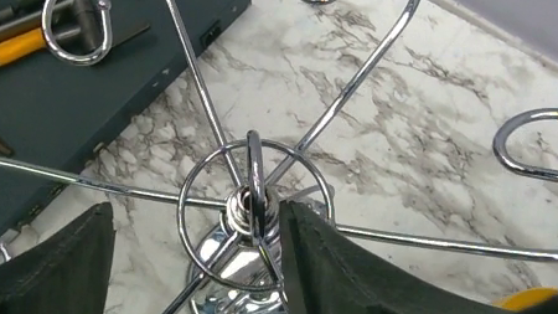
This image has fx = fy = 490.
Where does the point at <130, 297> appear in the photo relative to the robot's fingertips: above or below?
below
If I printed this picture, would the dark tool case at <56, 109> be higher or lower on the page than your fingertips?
higher
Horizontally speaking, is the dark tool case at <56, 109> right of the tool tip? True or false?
false
